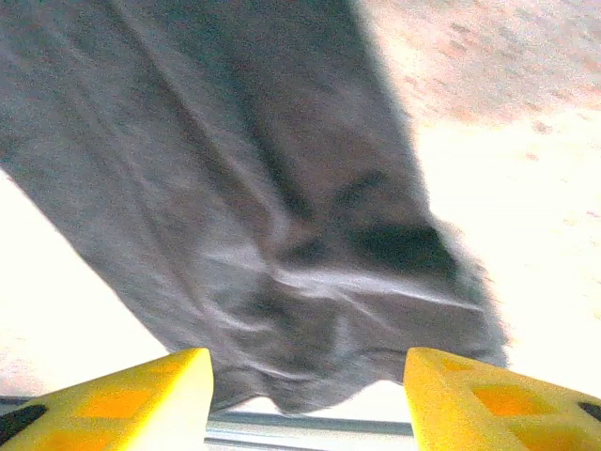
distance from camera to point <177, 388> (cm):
7.1
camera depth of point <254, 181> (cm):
17.3
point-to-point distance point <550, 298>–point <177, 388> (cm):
15.5
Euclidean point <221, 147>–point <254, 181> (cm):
2.2
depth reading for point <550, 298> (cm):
15.5
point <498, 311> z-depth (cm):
16.6
